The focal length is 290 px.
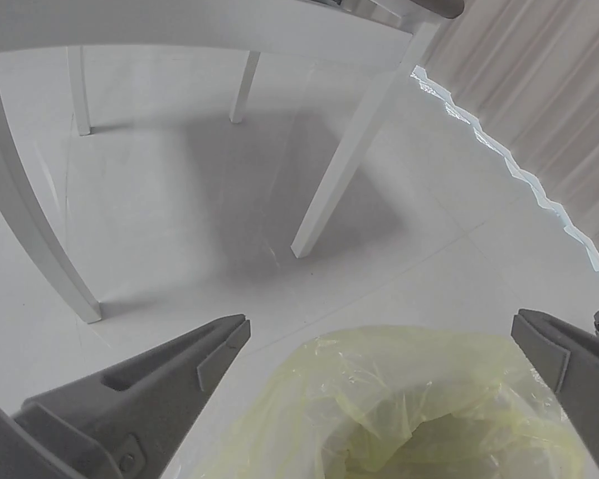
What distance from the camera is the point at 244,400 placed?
0.374 meters

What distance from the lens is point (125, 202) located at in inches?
18.68

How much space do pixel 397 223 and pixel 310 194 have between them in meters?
0.208

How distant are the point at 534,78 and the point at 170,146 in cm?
134.2

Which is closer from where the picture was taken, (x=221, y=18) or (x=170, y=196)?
(x=221, y=18)

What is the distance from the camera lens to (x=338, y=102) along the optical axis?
86.9cm

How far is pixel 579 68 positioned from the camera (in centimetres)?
66.9

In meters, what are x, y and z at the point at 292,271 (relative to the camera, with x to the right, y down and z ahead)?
(-0.013, 0.054, 0.498)

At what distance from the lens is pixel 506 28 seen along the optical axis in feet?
2.727

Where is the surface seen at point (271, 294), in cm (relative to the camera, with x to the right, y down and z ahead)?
(-4.4, 8.7, 46.6)

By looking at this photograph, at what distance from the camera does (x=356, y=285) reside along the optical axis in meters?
0.514

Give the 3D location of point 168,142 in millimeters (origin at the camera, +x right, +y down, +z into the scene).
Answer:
(-278, -187, 570)

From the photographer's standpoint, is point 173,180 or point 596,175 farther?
point 596,175

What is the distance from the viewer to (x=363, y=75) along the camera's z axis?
1.079 m

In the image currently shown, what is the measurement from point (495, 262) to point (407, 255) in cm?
28.2

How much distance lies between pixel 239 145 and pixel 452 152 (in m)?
0.760

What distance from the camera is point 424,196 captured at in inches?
28.19

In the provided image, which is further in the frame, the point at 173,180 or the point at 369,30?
the point at 173,180

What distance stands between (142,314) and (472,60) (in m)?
1.562

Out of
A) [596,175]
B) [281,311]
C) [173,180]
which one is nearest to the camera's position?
[281,311]

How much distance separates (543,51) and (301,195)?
118.5 cm

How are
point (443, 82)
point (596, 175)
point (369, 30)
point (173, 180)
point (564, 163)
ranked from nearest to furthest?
point (369, 30), point (173, 180), point (596, 175), point (564, 163), point (443, 82)

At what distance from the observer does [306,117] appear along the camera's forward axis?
0.759 m
